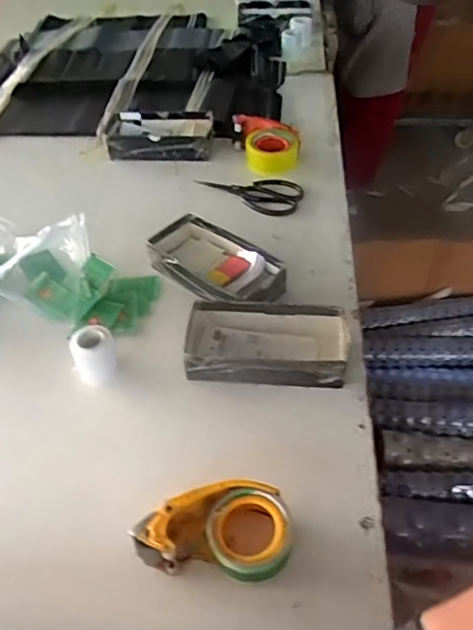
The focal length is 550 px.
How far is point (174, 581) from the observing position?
57.1 centimetres

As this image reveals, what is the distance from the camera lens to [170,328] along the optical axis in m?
0.84

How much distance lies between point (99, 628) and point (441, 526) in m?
0.71

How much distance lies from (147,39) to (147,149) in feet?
2.39

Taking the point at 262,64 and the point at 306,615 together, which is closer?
the point at 306,615

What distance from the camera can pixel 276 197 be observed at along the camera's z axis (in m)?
1.08

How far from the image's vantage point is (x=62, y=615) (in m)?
0.55

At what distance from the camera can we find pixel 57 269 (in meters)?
0.94

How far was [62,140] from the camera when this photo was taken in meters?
1.28

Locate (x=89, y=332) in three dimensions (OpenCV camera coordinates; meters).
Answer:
(-0.200, 0.024, 0.747)

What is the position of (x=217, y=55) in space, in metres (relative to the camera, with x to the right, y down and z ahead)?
(-0.052, -0.715, 1.512)

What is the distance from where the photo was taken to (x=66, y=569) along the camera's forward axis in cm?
59.1

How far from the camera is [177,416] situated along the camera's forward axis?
28.74 inches

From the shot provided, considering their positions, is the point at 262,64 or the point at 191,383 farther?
the point at 262,64

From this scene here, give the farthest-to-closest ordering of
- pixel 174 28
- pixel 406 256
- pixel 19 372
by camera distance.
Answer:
1. pixel 174 28
2. pixel 406 256
3. pixel 19 372

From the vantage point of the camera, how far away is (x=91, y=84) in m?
1.50

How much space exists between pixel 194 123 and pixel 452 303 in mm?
785

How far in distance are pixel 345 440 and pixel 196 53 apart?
1.36 m

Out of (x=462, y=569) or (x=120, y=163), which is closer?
(x=462, y=569)

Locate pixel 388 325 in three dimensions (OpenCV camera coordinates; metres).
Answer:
(0.384, 0.027, 1.408)

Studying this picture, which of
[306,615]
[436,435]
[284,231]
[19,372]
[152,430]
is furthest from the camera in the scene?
[436,435]

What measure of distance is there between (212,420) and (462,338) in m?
0.86

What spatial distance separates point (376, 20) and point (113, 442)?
219.9 cm
